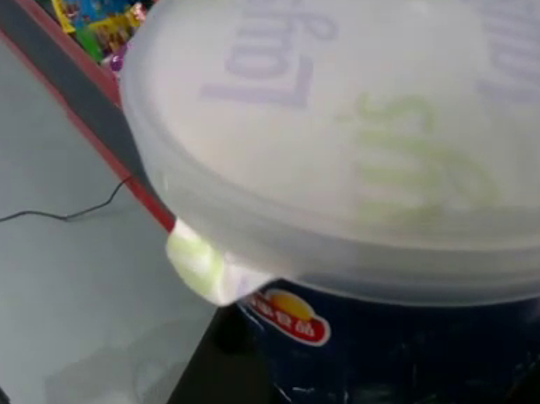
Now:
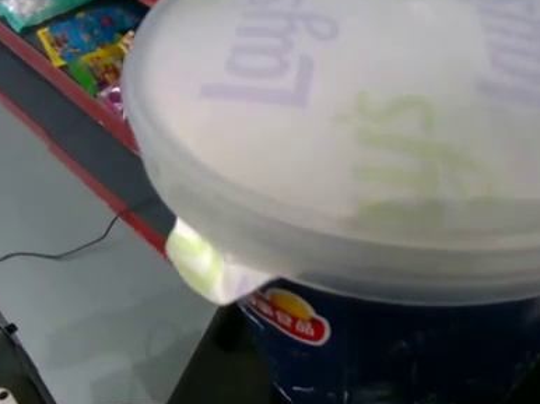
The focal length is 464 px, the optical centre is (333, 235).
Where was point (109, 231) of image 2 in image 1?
[115, 196]
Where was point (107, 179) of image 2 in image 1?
[115, 147]
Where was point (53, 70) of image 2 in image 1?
[63, 36]
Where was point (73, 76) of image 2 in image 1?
[80, 43]
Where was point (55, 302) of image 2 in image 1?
[57, 261]
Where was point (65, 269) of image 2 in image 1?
[69, 230]
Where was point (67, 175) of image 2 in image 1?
[81, 141]
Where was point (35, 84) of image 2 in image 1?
[59, 53]
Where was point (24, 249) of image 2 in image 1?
[34, 208]
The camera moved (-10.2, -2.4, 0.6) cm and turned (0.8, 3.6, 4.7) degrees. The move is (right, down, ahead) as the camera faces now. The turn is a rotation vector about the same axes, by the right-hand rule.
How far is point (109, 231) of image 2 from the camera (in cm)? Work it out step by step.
In image 1: (115, 196)
Lens distortion: small
Without the rotation = (115, 196) rotated by (-0.8, -3.6, -4.7) degrees = (76, 221)
Disparity in x = 76 - 109 = -33 px
Pixels from centre = 76 - 333 = -257 px
Depth = (focal length * move right - pixels from centre * move ahead) / disparity = (464 * (-10.2) - (-257) * 0.6) / (-33) = (-4732.8 - (-154.2)) / (-33) = -4578.6 / (-33) = 138.7 cm
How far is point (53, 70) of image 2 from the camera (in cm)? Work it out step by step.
In image 1: (63, 36)
Lens distortion: small
Without the rotation = (63, 36) rotated by (-0.8, -3.6, -4.7) degrees = (8, 60)
Disparity in x = 8 - 53 = -45 px
Pixels from centre = 8 - 333 = -325 px
Depth = (focal length * move right - pixels from centre * move ahead) / disparity = (464 * (-10.2) - (-325) * 0.6) / (-45) = (-4732.8 - (-195)) / (-45) = -4537.8 / (-45) = 100.8 cm
